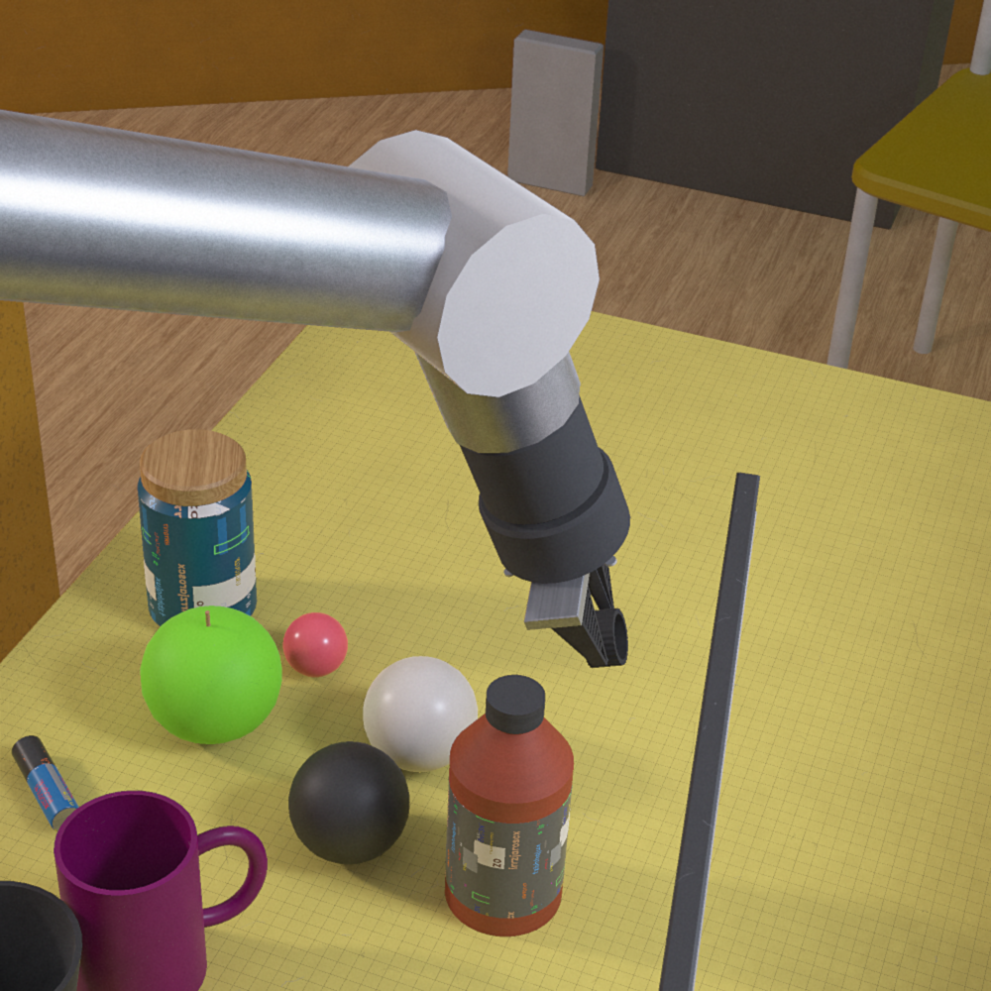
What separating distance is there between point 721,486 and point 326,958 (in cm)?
50.2

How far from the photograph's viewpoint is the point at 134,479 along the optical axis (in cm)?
253.8

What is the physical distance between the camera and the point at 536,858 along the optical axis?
96.6 centimetres

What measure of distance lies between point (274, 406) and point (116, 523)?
111.9 centimetres

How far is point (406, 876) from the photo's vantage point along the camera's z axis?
3.373ft

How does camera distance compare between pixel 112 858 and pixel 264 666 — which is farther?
pixel 264 666

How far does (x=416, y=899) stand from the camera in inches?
39.98

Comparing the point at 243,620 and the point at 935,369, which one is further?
the point at 935,369

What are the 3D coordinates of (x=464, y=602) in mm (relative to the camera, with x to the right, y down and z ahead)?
(-20, 70, 1220)

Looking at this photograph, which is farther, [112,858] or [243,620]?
[243,620]

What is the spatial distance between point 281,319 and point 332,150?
2825 millimetres

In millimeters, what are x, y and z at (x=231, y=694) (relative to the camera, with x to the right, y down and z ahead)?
(-150, 113, 1061)

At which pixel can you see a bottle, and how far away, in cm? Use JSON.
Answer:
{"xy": [507, 814], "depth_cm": 94.2}

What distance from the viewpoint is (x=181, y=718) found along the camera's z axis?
3.495 feet

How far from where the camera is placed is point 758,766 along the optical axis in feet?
3.638

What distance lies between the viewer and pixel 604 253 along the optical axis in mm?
3100

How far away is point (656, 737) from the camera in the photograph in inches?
44.29

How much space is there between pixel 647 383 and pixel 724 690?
922 millimetres

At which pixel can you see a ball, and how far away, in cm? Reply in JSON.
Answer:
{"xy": [349, 803], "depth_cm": 99.2}
